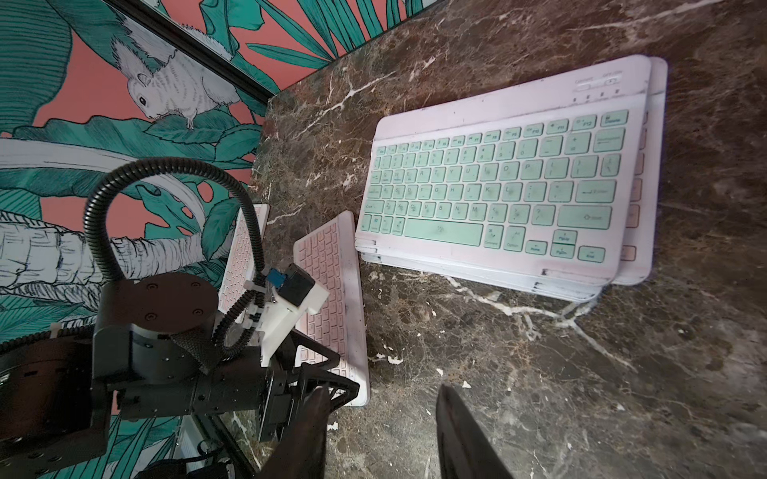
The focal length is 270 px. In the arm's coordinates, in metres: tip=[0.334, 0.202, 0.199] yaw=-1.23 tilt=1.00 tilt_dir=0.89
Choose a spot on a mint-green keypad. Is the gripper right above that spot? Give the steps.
Mint-green keypad: pixel (490, 182)
Going straight down, the gripper lands at: (517, 370)
Error right in the picture ≈ 0.013 m (measured parallel to the ground, though from here the point appears left of the landing spot)
Error up in the picture ≈ 0.142 m
Picture right, in the arm's axes = (cos(yaw), sin(yaw)) = (cos(-1.23), sin(-1.23)) = (0.334, -0.942)
Picture up, in the arm's axes = (-sin(yaw), cos(yaw)) = (0.942, 0.334)
Move = error right × picture right + error up × picture up = 0.013 × (0.334, -0.942) + 0.142 × (0.942, 0.334) = (0.138, 0.035) m
Goal = tip + move = (0.334, 0.202) + (0.138, 0.035) = (0.472, 0.237) m
Length of the move = √(0.138² + 0.035²) = 0.142 m
Lined up (within 0.02 m)? 0.142 ≥ 0.02, so no
